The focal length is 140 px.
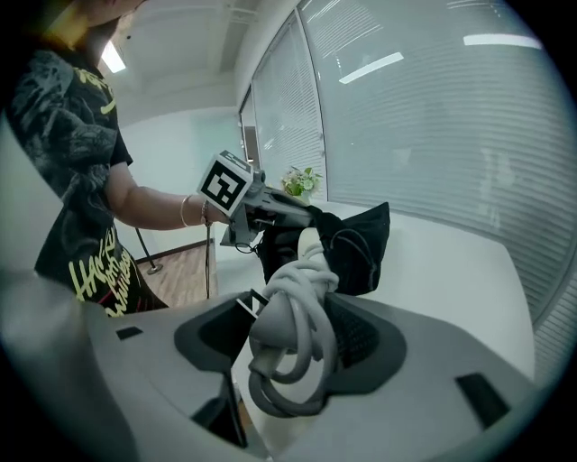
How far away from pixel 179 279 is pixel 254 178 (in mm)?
1924

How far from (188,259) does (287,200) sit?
233.2 cm

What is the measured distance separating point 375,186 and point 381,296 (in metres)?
0.520

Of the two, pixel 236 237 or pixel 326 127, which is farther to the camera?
pixel 326 127

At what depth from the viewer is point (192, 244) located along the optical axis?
7.123 feet

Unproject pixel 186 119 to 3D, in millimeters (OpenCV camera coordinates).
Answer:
(-1788, -1823, 1617)

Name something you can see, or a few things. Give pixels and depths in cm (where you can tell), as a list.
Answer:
- bag [361,239]
- hair dryer [288,311]: 9.2 cm

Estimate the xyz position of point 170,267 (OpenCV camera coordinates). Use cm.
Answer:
(-181.1, 64.2, 161.3)

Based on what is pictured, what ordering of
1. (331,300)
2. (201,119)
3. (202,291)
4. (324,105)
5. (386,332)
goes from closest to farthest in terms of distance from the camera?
(386,332), (331,300), (324,105), (202,291), (201,119)

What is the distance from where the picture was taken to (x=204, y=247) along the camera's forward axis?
2.193 meters

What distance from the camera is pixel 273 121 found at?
108.6 cm

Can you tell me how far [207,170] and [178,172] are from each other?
2.527m

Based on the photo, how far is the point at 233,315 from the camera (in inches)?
3.20

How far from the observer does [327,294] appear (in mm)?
101

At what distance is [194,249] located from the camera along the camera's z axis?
2147mm

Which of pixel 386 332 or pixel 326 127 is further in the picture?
pixel 326 127

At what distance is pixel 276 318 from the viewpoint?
8.9cm

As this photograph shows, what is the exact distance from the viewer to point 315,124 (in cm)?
68.5
